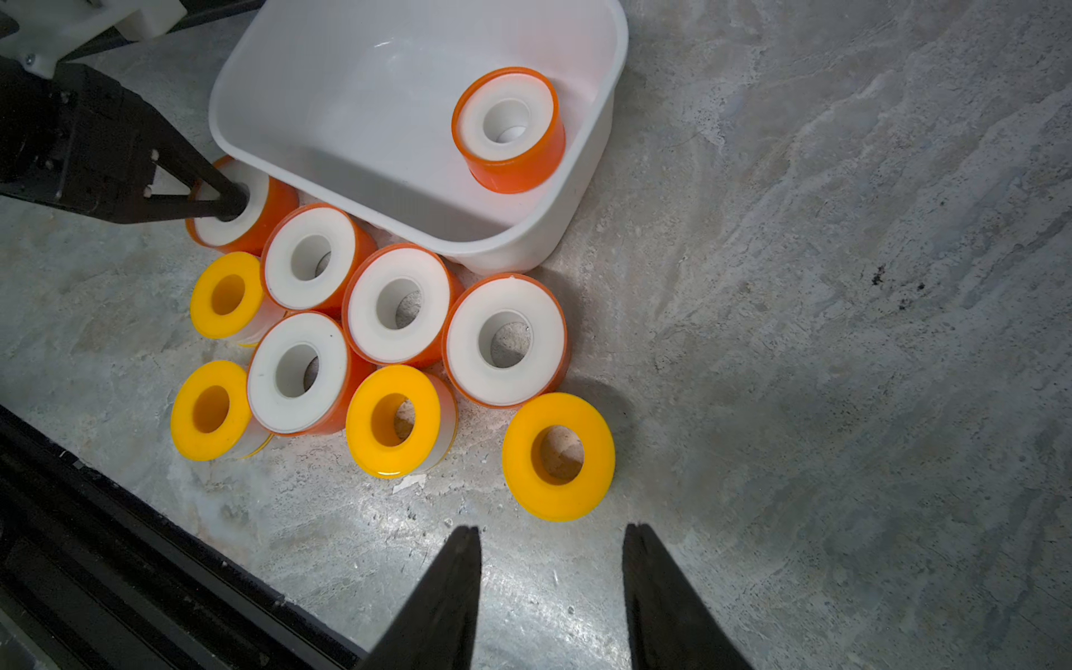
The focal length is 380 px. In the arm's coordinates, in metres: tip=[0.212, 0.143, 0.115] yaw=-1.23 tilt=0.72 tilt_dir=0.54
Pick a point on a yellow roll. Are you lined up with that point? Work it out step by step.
Yellow roll: pixel (558, 456)
Spot straight below the gripper: (576, 491)
Gap right in the image ≈ -0.012 m
Gap up in the image ≈ 0.014 m
Image right, in the arm's axes = (cos(yaw), sin(yaw)) = (cos(-1.23), sin(-1.23)) = (0.334, -0.942)
Image up, in the arm's axes = (-sin(yaw), cos(yaw)) = (0.942, 0.334)
Move = gap right × image right + gap up × image up = -0.012 × (0.334, -0.942) + 0.014 × (0.942, 0.334) = (0.009, 0.016) m
Target = tip + move = (0.212, 0.143) + (0.009, 0.016) = (0.221, 0.159) m
Distance to move = √(0.009² + 0.016²) = 0.018 m
Lined up (within 0.02 m)? 0.018 < 0.02, so yes
